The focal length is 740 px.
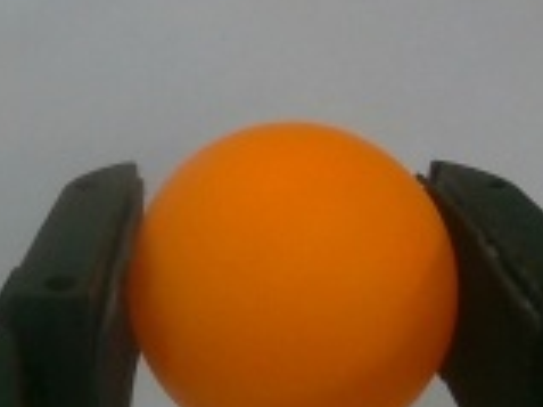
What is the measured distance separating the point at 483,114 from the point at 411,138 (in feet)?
0.097

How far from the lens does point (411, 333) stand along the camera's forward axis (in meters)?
0.080

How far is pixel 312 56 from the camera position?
0.252 m

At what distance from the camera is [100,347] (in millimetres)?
72

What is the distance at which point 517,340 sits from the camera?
73mm

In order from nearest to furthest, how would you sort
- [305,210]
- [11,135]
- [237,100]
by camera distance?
[305,210] → [11,135] → [237,100]

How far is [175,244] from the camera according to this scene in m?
0.080

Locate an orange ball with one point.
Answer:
(291,285)

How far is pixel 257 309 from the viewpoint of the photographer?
0.248 ft

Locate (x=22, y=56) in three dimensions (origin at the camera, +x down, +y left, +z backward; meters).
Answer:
(-0.047, 0.079, -0.228)

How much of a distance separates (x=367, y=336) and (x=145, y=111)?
16.3 centimetres

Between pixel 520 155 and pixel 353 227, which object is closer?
pixel 353 227

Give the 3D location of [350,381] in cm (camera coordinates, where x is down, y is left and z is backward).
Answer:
(1.8, -0.8, -7.8)

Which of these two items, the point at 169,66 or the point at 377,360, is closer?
the point at 377,360

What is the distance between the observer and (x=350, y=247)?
0.239 ft

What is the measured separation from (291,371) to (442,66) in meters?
0.203

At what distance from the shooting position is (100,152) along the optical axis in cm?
21.7

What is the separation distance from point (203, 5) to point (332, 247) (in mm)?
198
